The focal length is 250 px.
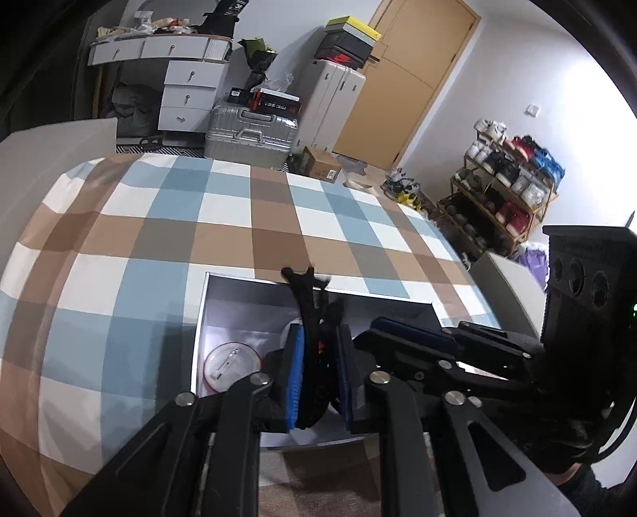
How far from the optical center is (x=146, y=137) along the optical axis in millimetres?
1101

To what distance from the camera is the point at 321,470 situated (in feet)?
0.428

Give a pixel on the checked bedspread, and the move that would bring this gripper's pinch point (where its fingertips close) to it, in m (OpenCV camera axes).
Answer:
[239,223], offset (-0.092, -0.091, 0.140)

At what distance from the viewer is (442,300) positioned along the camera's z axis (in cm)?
32.7

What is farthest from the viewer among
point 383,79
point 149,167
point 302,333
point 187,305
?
point 383,79

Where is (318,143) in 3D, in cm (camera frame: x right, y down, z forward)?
(-0.4, -82.8, 142.6)

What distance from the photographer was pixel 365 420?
6.4 cm

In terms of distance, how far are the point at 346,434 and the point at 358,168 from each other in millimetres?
2140

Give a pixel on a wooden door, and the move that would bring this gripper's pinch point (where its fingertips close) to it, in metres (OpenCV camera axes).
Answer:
(406, 80), offset (0.764, -1.706, 1.414)

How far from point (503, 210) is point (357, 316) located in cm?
144.4

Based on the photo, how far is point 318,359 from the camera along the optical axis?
0.381ft

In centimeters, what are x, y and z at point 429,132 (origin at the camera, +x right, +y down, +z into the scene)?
(106.0, -133.7, 190.3)

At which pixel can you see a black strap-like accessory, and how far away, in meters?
[309,302], 0.132 meters

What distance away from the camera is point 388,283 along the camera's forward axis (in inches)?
11.90

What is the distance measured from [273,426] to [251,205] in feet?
0.926

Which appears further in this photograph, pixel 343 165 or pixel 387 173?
pixel 387 173

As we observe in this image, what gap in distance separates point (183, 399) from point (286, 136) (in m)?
1.344

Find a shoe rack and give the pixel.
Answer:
(502, 187)

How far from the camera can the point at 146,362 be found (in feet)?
0.441

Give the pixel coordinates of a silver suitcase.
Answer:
(251, 135)

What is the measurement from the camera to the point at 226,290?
14.3 centimetres

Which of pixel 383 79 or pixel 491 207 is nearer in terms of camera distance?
pixel 491 207
